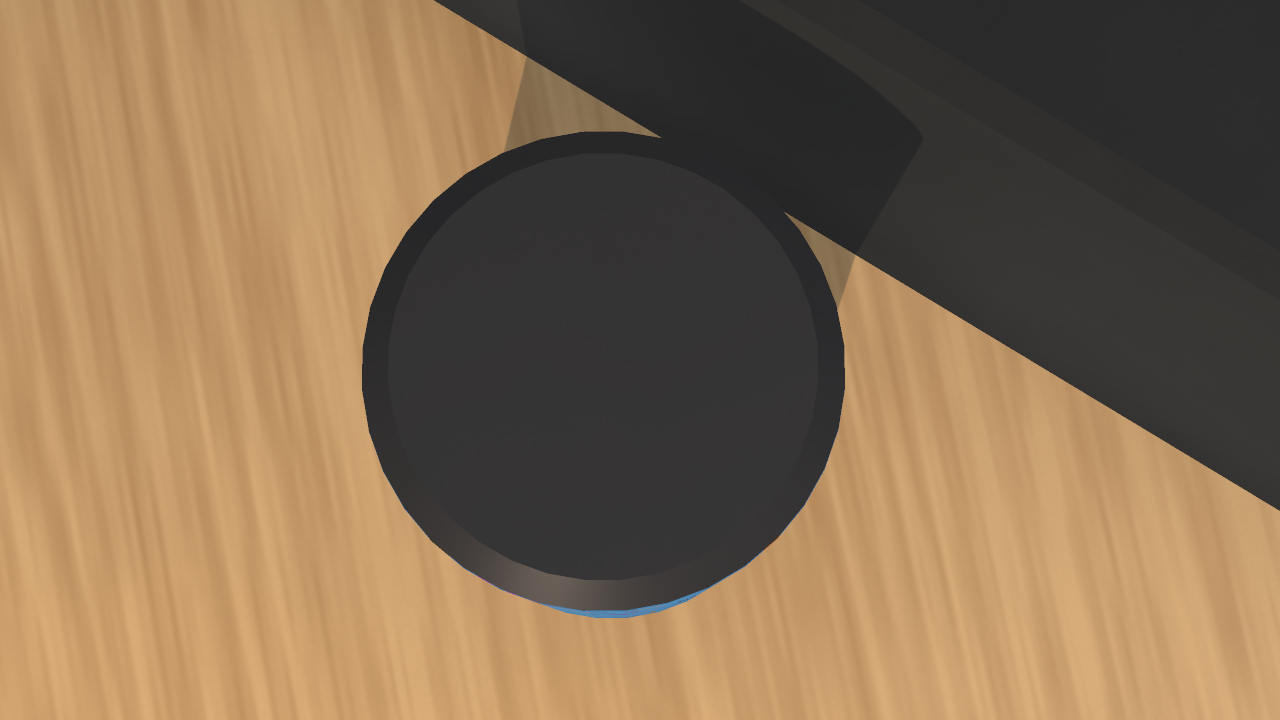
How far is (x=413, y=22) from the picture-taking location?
42.0cm

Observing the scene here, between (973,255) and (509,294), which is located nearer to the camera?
(509,294)

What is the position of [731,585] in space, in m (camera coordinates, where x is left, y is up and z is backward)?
(-0.017, -0.043, -0.406)

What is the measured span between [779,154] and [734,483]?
104 mm

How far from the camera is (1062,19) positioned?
41.7 centimetres

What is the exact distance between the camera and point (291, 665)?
404 mm

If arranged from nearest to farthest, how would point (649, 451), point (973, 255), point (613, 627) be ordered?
point (649, 451), point (973, 255), point (613, 627)

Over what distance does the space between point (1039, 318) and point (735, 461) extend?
0.359 ft

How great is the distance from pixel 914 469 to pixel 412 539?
0.10 m

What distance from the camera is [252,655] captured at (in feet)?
1.32

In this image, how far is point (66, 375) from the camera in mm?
410

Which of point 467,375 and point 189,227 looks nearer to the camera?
point 467,375

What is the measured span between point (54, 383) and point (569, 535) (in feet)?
0.53

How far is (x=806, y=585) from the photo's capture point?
0.41m

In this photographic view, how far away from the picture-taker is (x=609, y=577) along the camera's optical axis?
285 millimetres

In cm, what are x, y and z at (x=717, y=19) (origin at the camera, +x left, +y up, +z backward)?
(-1.2, 5.1, -32.1)

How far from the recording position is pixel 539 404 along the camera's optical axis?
0.943 ft
